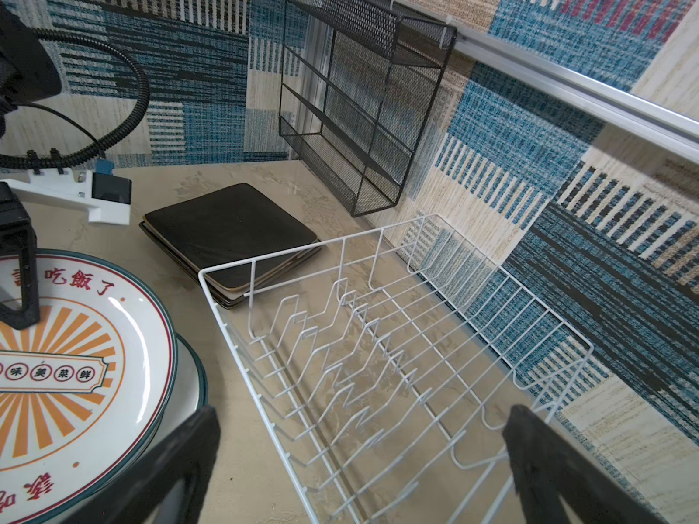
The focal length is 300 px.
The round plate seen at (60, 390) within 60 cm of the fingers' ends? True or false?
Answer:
True.
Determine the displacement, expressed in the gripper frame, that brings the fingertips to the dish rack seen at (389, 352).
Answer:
Right 4.5 cm, down 24.3 cm, forward 28.9 cm.
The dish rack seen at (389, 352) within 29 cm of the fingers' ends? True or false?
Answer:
False.
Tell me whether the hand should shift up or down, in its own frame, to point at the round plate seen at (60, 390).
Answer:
Down.
